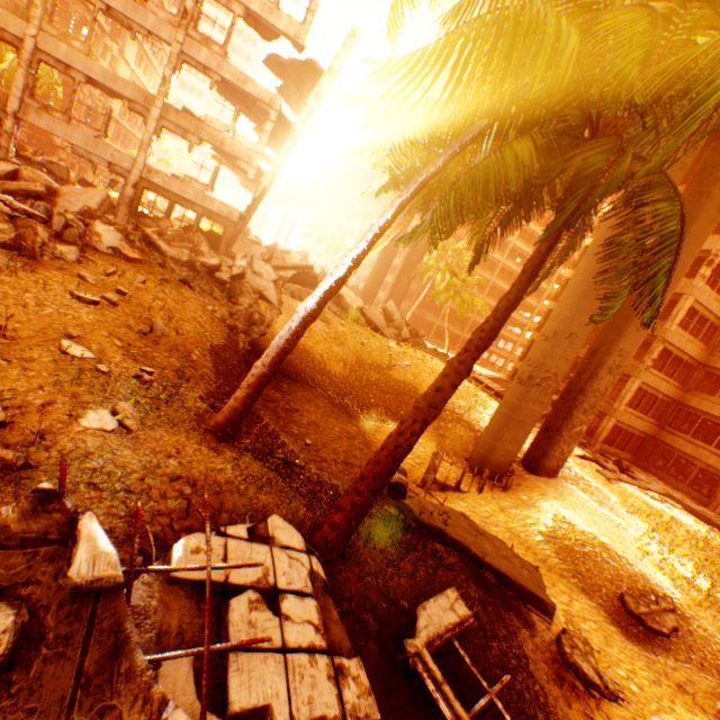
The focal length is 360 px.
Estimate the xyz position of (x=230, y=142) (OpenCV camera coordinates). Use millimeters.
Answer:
(-6677, -11187, 18500)

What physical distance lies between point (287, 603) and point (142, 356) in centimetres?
599

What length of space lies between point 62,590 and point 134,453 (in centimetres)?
296

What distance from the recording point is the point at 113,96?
60.4 ft

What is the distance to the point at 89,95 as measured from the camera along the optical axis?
37.8 meters

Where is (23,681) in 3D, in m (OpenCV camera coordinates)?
(-1.72, 1.64, 1.83)

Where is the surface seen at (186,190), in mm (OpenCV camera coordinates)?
(-9000, -8767, 18641)

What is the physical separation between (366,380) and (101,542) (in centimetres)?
1633

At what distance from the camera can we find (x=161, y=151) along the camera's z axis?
5869cm

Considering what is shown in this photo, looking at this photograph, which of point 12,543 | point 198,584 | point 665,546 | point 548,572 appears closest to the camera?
point 12,543

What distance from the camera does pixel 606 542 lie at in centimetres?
1141

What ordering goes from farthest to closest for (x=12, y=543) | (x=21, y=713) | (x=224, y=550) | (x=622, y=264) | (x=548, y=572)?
(x=548, y=572), (x=622, y=264), (x=224, y=550), (x=12, y=543), (x=21, y=713)

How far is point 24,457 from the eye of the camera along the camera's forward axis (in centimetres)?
369

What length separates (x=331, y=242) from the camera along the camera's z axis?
52062 mm

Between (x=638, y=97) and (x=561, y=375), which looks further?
(x=561, y=375)

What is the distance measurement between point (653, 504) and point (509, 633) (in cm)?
1627

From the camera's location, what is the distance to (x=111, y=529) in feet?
11.7

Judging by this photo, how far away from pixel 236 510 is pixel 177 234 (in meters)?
14.6

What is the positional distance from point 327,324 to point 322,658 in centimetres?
1645

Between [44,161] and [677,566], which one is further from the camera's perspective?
[44,161]

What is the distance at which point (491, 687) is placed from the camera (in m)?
4.70

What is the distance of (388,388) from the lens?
62.4ft
